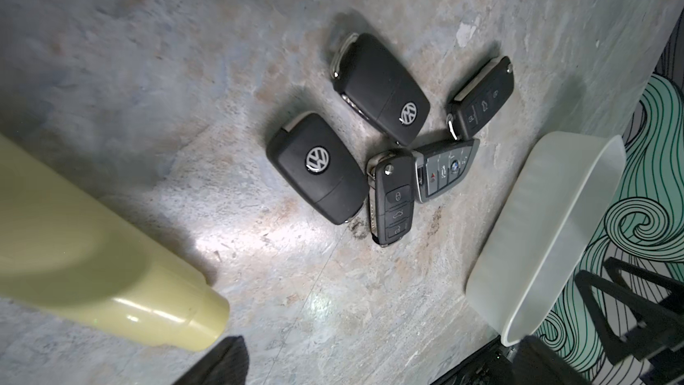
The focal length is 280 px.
### The black car key at (373, 83) — real length?
6.4 centimeters

### Width across the black car key at (373, 83), please.
3.4 centimeters

